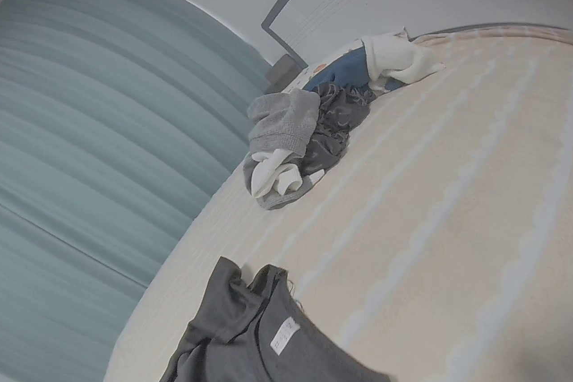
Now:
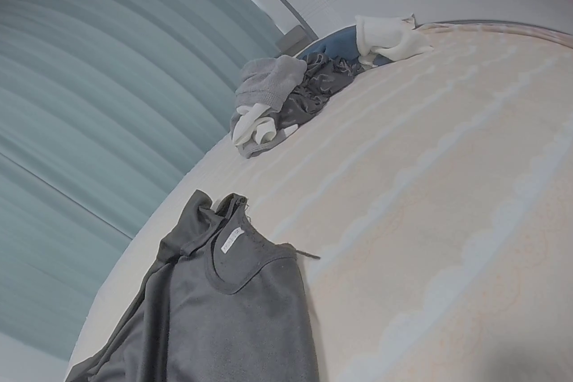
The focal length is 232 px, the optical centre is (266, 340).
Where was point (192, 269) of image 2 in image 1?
[234, 363]
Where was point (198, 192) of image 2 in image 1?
[223, 260]
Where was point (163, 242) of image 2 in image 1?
[191, 324]
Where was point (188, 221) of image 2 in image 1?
[219, 300]
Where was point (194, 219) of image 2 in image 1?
[226, 298]
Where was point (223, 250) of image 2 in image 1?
[275, 348]
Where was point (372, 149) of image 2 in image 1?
[446, 219]
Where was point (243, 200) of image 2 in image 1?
[283, 273]
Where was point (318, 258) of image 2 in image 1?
out of view
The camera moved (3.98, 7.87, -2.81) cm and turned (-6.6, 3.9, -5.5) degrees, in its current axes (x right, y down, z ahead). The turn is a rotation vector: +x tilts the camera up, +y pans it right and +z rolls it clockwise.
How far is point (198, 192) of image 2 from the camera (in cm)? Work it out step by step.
In image 1: (223, 260)
Lens distortion: too large to triangulate
Estimated depth ≈ 31.1 cm
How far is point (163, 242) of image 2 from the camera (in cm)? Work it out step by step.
In image 1: (191, 324)
Lens distortion: too large to triangulate
Estimated depth ≈ 30.0 cm
